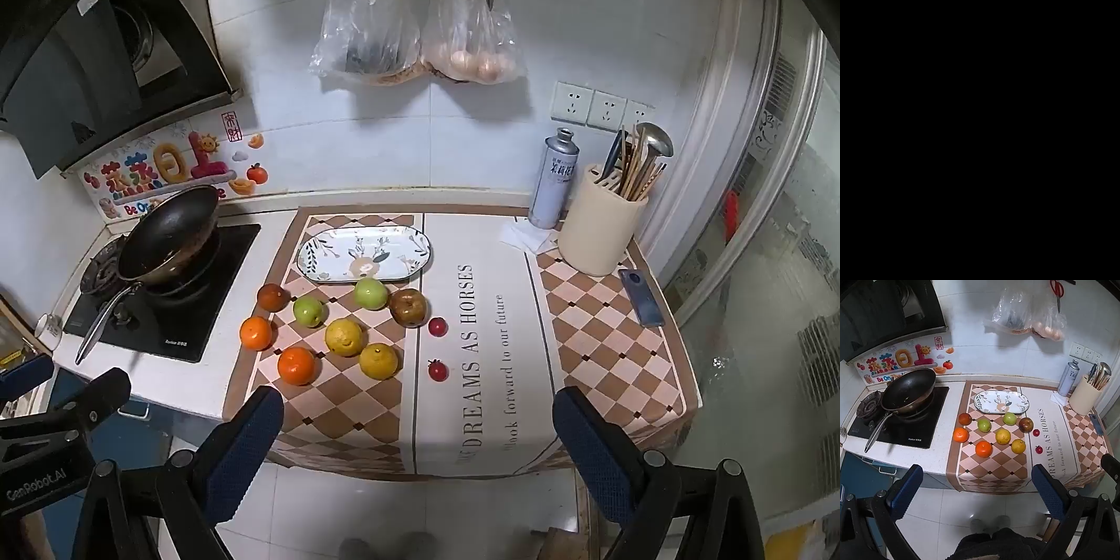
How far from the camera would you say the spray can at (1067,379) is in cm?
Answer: Around 61.4cm.
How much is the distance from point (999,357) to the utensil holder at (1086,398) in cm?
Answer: Around 52.7cm.
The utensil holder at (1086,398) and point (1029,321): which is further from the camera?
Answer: The utensil holder at (1086,398).
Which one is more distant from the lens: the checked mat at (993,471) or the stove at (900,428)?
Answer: The stove.
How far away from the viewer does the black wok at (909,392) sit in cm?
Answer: Around 63.2cm.
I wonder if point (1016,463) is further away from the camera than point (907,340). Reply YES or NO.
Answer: NO.
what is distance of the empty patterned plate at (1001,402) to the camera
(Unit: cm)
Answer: Around 65.2cm.
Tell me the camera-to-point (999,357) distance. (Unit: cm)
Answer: Around 65.8cm.
